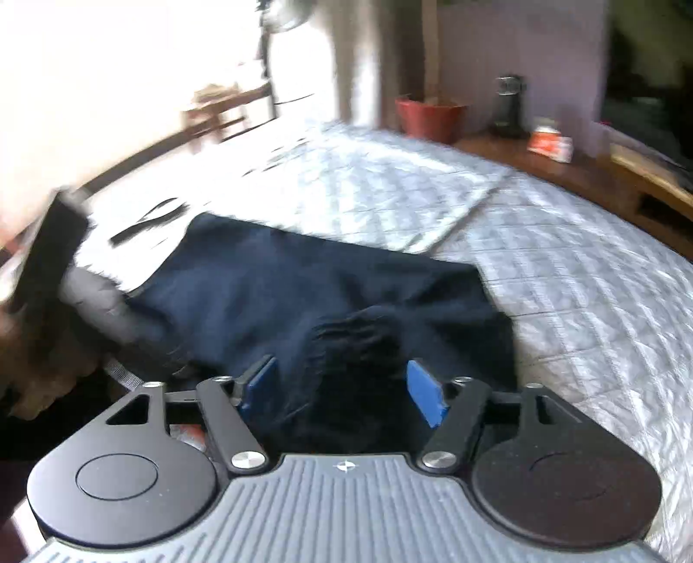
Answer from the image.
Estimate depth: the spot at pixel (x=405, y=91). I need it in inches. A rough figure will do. ~44 in
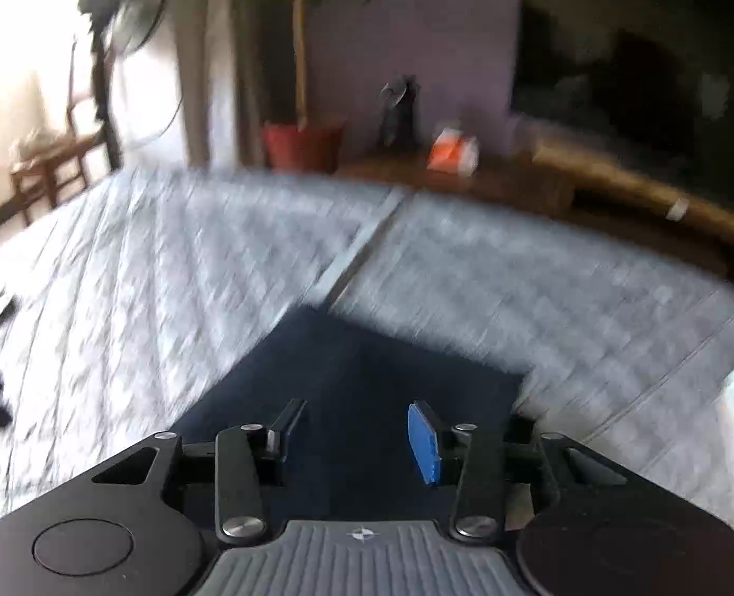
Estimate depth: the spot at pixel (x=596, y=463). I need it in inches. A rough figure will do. ~3 in
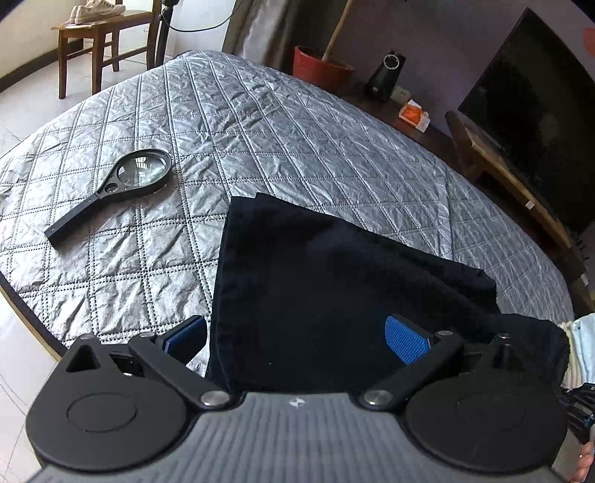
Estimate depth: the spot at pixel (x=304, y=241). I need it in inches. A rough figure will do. ~11 in
